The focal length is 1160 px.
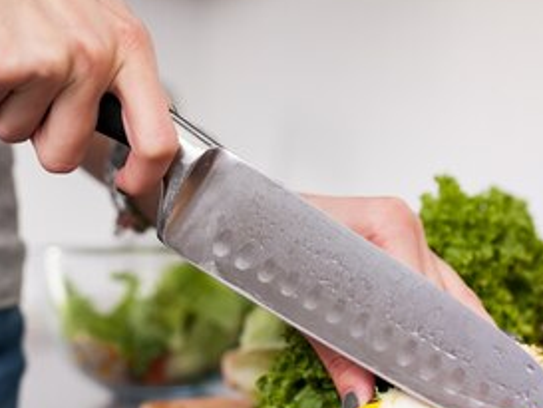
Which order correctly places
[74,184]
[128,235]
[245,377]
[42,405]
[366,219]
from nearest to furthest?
[366,219]
[245,377]
[42,405]
[128,235]
[74,184]

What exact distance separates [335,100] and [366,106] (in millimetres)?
130

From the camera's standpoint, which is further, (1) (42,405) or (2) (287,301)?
(1) (42,405)

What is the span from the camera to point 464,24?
1.72 metres

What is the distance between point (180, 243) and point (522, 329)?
0.29m

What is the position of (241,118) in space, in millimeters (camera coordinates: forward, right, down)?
(2514, -65, -186)

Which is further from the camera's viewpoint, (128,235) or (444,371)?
(128,235)

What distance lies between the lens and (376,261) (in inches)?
27.3

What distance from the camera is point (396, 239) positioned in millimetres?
759

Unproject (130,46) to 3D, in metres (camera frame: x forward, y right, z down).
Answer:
(0.64, -0.08, -0.09)

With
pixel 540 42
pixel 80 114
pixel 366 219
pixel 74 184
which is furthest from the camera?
pixel 74 184

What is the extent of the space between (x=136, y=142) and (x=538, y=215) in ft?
3.46

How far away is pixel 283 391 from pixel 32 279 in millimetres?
1302

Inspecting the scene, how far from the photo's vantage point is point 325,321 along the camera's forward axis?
0.70 metres

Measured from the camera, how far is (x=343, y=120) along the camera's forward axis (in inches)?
82.3

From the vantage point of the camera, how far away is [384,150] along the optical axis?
6.36ft

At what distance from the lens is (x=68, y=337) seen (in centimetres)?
127

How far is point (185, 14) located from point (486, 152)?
1096mm

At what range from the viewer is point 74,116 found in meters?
0.63

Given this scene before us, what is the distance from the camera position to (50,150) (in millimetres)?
644

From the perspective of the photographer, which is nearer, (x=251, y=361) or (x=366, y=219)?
(x=366, y=219)

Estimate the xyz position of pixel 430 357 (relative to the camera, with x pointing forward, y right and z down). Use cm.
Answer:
(70, 9, 9)

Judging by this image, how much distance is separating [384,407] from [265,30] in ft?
5.71
